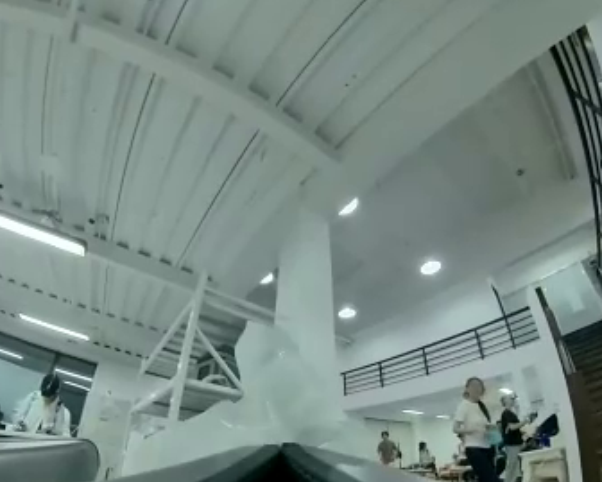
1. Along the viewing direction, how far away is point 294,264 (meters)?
Its depth is about 1.678 m.
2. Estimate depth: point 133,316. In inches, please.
Maybe 147.6 in.
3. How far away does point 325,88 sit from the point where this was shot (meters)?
Around 1.657 m.
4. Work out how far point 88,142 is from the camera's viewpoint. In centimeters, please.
The depth is 180.2 cm.
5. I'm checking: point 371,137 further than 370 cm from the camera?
nope
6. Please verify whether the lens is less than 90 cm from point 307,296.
nope
